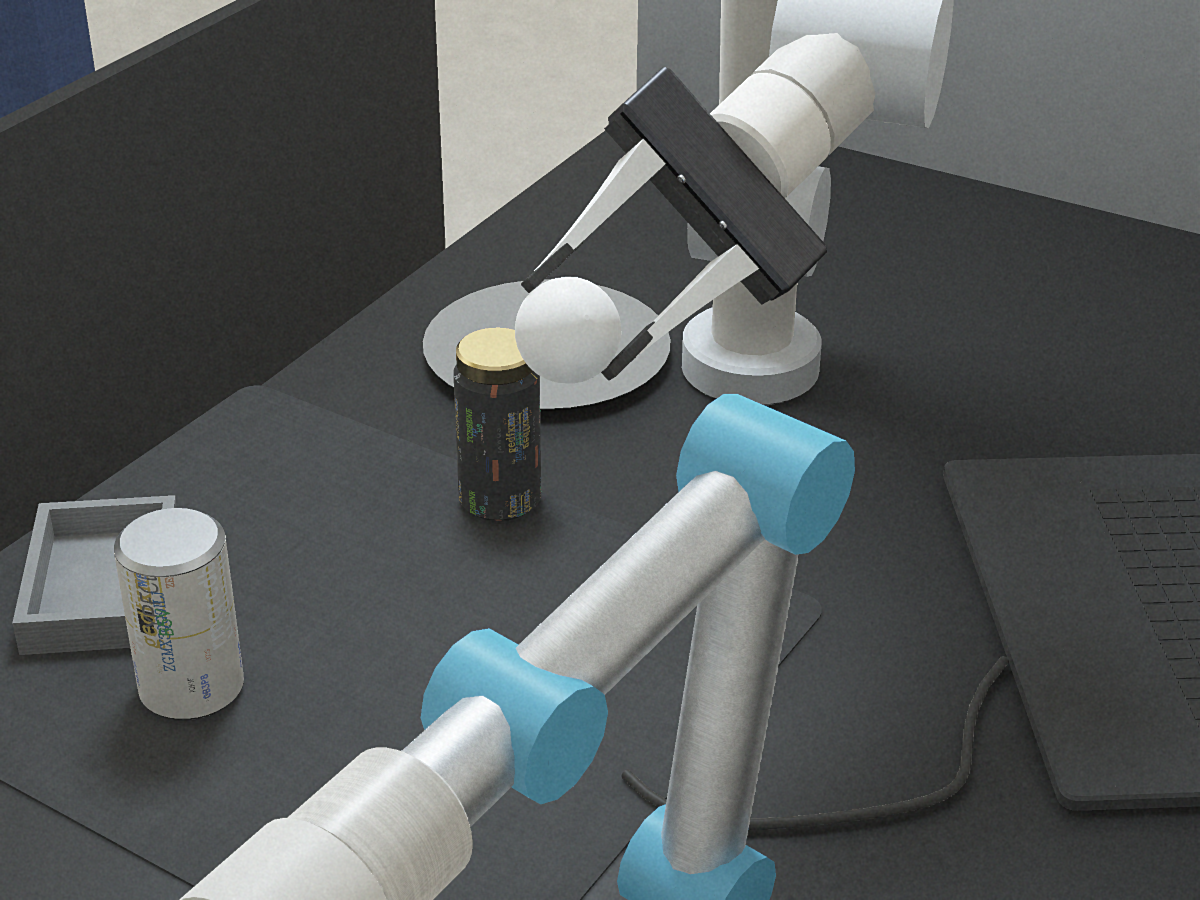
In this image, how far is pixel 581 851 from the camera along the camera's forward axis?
1094mm

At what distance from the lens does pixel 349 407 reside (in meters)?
1.48

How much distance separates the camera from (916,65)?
106.2 centimetres

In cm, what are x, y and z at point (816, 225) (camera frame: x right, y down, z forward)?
(16.4, -17.0, 143.1)

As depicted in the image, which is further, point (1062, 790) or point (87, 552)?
point (87, 552)

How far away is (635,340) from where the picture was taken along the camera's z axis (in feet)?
3.33

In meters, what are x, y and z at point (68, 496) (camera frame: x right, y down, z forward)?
(-0.497, 0.043, 1.766)

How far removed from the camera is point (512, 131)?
11.139ft

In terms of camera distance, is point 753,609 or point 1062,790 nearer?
point 753,609

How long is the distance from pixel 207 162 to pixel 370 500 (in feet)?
1.86

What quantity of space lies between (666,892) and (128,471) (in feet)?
2.10

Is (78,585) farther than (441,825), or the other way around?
(78,585)

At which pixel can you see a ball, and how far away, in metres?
[567, 330], 0.979 metres

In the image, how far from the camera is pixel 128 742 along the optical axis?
1165 millimetres

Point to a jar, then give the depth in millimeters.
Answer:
(496,426), 1302 millimeters

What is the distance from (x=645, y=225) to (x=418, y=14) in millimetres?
471

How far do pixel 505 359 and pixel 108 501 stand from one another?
30.0cm

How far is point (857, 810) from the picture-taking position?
3.652ft

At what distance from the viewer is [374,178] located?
6.761 feet
